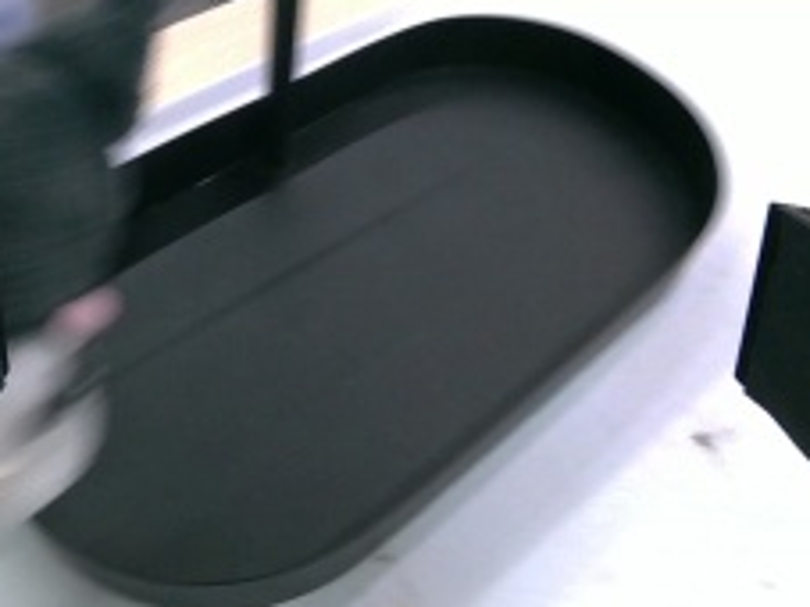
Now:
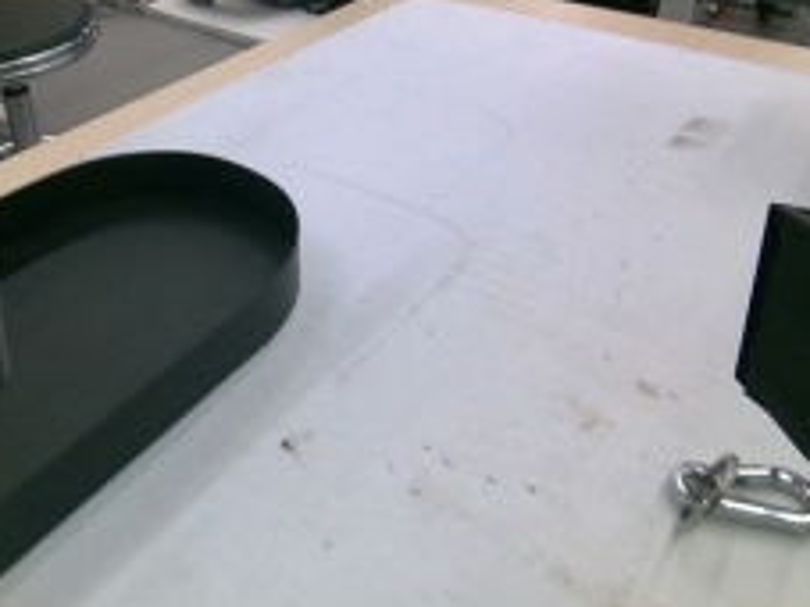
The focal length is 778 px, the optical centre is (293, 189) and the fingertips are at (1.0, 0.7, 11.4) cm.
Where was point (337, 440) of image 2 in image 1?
[763, 449]
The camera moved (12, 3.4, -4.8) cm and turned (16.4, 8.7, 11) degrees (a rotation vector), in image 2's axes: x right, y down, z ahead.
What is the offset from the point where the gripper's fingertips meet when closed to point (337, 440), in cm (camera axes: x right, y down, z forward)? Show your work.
In image 1: (763, 449)
Lens distortion: small
With the camera's turn undone = (763, 449) rotated by (-16.4, -8.7, -11) degrees = (724, 599)
Shift in x = 724 - 337 = 387 px
Pixels from centre = 724 - 293 = 431 px
Depth = (focal length * move right - pixels from centre * move ahead) / shift = (778 * 12 - 431 * (-4.8)) / 387 = (9336 - (-2068.8)) / 387 = 11404.8 / 387 = 29.5 cm
Right of the camera = (x - centre x) * depth / focal length = (337 - 293) * 29.5 / 778 = 1.7 cm
Down from the camera = (y - centre y) * depth / focal length = (440 - 189) * 29.5 / 778 = 9.5 cm
From the fingertips = (right, down, depth) - fingertips = (1.7, 9.5, 29.5) - (1.0, 0.7, 11.4) = (0.7, 8.8, 18.1) cm
Between the fingers? no
